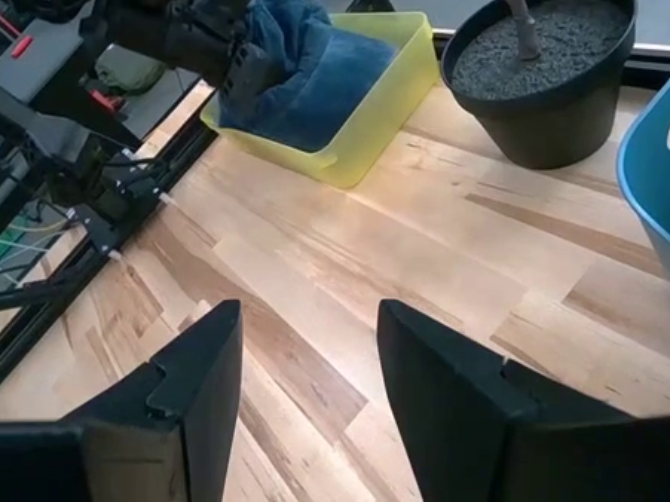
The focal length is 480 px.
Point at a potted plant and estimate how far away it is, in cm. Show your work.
Pixel: (538, 51)
Opposite edges: (451, 41), (619, 84)
Apparent size = sqrt((619 - 451)^2 + (84 - 41)^2) = 173 px
Real size: about 12.1 cm
Distance = focal length * real size / apparent size = 480 * 12.1 / 173 = 33.6 cm
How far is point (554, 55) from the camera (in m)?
0.325
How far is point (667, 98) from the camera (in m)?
0.231
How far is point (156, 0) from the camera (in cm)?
40.7
